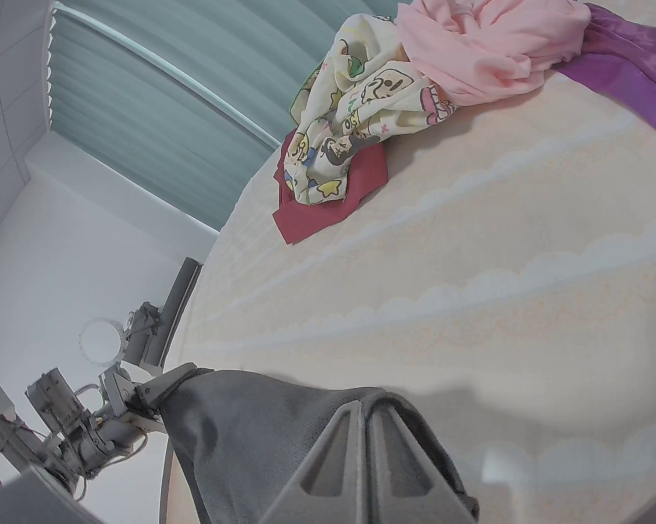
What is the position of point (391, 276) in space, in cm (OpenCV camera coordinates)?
(4.2, 0.9, 15.5)

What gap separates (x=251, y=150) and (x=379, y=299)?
78.35 inches

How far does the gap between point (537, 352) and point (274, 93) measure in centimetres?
179.3

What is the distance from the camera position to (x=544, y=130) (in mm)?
105

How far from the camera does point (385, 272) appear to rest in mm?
161

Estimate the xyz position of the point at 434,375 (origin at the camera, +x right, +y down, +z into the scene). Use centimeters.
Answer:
(5.0, 5.4, 9.9)

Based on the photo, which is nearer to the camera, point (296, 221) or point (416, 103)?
point (416, 103)

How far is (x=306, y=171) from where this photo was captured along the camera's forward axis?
224 mm

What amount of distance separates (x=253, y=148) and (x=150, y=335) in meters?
1.96

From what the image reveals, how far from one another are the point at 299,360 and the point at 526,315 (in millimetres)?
168

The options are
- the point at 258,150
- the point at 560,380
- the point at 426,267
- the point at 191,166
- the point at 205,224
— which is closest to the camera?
the point at 560,380

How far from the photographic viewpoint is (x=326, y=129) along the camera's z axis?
211mm

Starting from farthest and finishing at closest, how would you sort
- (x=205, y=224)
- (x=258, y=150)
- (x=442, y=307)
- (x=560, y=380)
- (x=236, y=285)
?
(x=205, y=224) > (x=258, y=150) > (x=236, y=285) > (x=442, y=307) > (x=560, y=380)

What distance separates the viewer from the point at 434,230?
143 millimetres

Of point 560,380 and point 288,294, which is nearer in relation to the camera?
point 560,380

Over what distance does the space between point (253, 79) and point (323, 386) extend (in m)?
1.77

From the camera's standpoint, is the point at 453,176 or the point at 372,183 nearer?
the point at 453,176

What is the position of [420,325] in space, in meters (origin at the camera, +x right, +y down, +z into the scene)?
(0.050, 0.034, 0.120)

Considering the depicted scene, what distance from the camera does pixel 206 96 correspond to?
141.9 cm

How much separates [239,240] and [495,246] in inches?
27.21

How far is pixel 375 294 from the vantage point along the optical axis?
15.9 cm

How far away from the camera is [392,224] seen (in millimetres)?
180

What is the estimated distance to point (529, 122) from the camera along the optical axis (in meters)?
0.12
